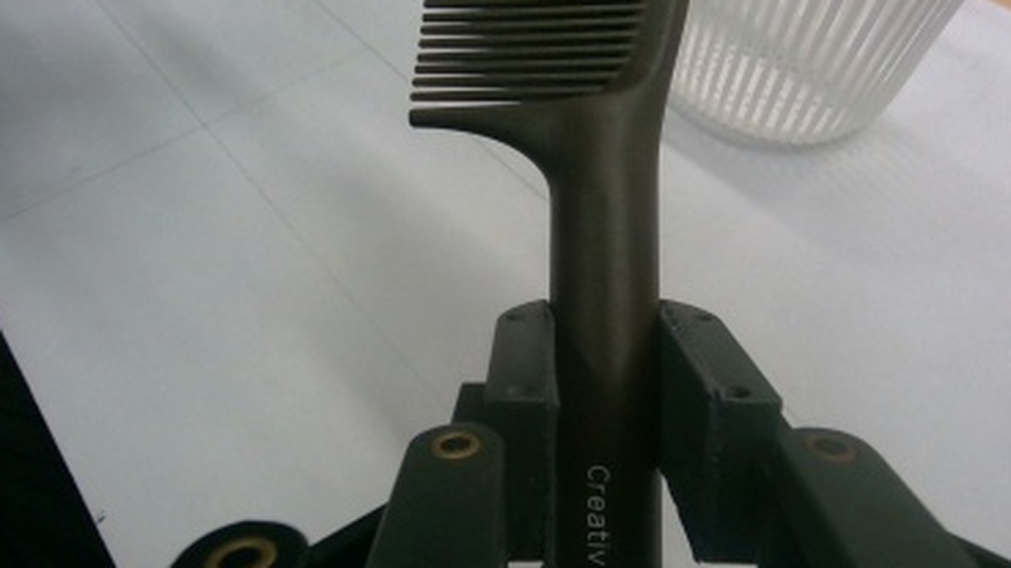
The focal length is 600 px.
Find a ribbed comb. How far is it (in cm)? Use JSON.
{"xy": [515, 48], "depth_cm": 9.0}
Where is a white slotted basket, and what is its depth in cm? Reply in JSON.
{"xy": [798, 61], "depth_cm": 24.0}
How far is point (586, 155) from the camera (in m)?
0.086
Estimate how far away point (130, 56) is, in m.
0.306
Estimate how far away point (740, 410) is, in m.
0.071
